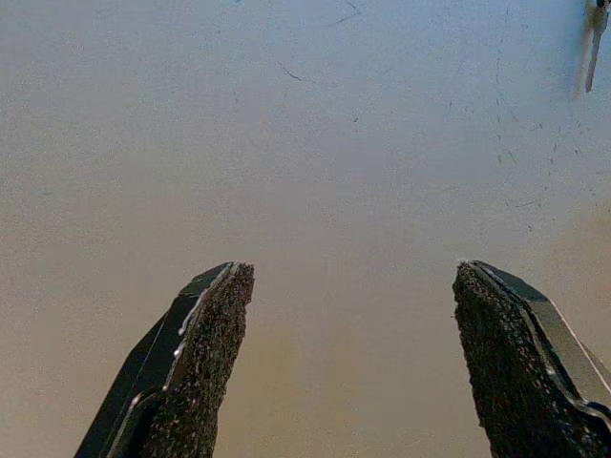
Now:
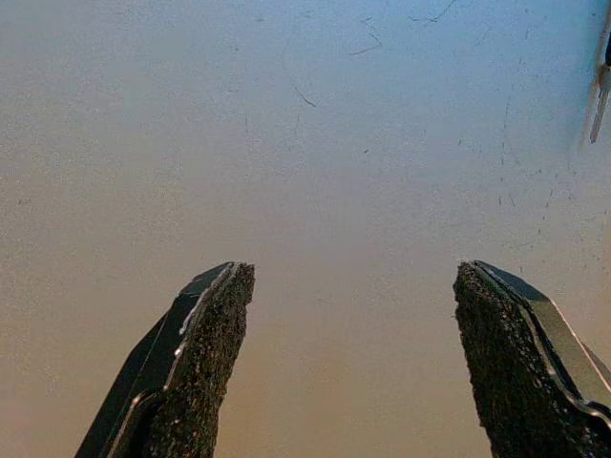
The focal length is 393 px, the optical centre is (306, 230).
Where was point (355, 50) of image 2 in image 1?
[334, 20]
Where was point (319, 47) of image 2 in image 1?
[297, 21]
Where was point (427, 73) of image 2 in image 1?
[409, 36]
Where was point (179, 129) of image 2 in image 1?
[174, 116]
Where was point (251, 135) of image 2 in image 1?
[242, 116]
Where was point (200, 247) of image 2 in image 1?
[206, 228]
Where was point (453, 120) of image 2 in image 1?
[442, 81]
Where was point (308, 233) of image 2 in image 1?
[308, 206]
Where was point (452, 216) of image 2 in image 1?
[451, 178]
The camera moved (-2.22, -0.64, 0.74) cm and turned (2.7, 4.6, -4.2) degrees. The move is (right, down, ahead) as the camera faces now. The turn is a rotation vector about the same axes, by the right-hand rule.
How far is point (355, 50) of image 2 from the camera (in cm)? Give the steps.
Same point in image 1: (334, 20)
Lens distortion: small
With the camera's turn undone = (334, 20) rotated by (-2.7, -4.6, 4.2) degrees = (316, 45)
Disparity in x = 316 − 355 = -39 px
Pixels from centre = 316 − 306 = 10 px
Depth = (focal length × move right − pixels from centre × move ahead) / disparity = (393 × (-2.22) − 10 × 0.74) / (-39) = (-872.46 − 7.4) / (-39) = -879.86 / (-39) = 22.6 cm
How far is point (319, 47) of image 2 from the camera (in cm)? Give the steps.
Same point in image 1: (297, 21)
Lens distortion: small
With the camera's turn undone = (297, 21) rotated by (-2.7, -4.6, 4.2) degrees = (280, 42)
Disparity in x = 280 − 319 = -39 px
Pixels from centre = 280 − 306 = -26 px
Depth = (focal length × move right − pixels from centre × move ahead) / disparity = (393 × (-2.22) − (-26) × 0.74) / (-39) = (-872.46 − (-19.24)) / (-39) = -853.22 / (-39) = 21.9 cm
